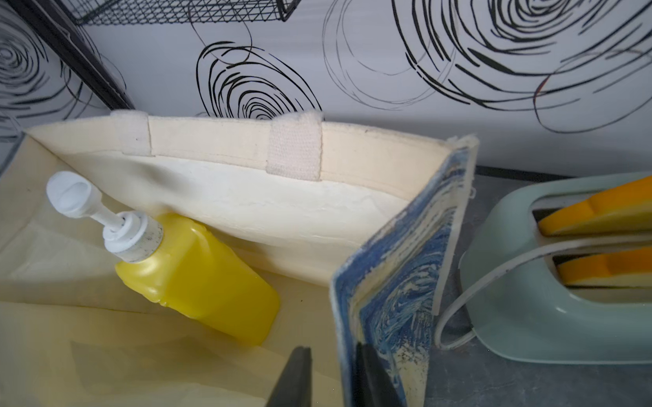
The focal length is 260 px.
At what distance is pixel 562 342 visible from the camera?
0.216 m

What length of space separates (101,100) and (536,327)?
95.5cm

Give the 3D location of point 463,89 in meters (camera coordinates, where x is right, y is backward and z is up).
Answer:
(0.209, -0.396, 0.161)

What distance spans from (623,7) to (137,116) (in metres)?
0.478

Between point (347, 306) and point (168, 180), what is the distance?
197 millimetres

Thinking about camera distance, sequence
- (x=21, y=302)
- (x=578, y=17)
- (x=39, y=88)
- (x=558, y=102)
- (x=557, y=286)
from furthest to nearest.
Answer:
(x=39, y=88)
(x=558, y=102)
(x=578, y=17)
(x=21, y=302)
(x=557, y=286)

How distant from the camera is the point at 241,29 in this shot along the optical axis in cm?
46.1

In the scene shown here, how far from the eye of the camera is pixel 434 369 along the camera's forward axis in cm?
31.8

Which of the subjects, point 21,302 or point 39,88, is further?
point 39,88

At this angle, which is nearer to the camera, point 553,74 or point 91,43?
point 553,74

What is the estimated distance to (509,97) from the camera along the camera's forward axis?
14.98 inches

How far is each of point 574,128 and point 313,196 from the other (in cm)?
43.5

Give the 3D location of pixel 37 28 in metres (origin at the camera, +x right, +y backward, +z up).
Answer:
(-0.602, -0.569, 0.340)

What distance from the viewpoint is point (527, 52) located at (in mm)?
332

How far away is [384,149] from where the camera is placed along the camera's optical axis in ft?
0.442

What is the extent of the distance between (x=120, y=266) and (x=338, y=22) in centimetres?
39.2

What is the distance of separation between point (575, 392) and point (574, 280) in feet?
0.628

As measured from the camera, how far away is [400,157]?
0.134m

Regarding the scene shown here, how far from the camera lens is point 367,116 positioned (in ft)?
1.628

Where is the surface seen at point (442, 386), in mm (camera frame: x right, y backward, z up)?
(139, -307, -203)

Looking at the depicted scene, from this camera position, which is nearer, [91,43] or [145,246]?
[145,246]

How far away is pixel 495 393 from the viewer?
29.4 centimetres

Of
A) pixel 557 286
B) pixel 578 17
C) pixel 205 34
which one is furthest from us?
pixel 205 34
